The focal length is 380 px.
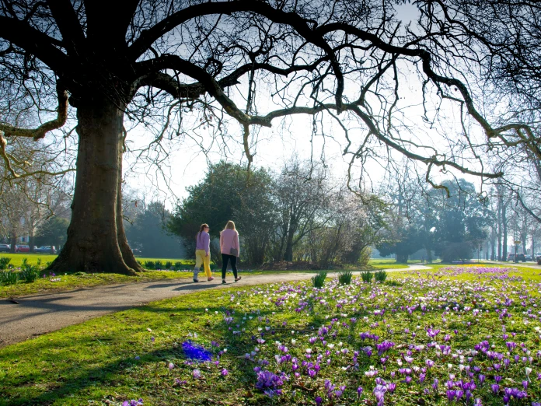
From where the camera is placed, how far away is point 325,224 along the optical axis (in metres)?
24.4

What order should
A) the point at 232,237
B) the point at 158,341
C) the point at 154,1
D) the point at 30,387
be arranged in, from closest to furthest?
the point at 30,387, the point at 158,341, the point at 154,1, the point at 232,237

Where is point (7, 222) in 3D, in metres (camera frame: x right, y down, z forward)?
(-28.88, 2.18, 41.44)

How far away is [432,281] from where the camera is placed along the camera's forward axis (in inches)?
450

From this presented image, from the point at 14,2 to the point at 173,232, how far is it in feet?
74.0

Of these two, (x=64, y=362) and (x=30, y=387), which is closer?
(x=30, y=387)

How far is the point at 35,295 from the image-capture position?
22.9 ft

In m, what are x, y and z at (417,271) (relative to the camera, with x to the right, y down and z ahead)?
(8.10, 3.80, 20.67)

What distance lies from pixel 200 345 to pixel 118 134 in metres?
8.24

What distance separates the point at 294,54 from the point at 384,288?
566 cm

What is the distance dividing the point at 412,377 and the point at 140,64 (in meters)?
9.21

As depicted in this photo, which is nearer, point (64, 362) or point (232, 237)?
point (64, 362)

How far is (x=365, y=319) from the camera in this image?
199 inches

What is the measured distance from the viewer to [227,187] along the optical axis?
26.1m

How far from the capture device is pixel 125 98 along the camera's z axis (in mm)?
7017

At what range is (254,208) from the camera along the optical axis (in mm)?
23836

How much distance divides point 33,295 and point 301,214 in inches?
725

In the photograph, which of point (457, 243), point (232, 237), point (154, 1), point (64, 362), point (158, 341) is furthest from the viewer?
point (457, 243)

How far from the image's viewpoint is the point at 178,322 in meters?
4.91

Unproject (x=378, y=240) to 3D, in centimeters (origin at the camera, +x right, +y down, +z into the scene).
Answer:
(811, 282, 2800)

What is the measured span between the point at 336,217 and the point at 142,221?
38.9 metres

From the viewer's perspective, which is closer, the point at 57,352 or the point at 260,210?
the point at 57,352

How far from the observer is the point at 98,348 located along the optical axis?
366 cm
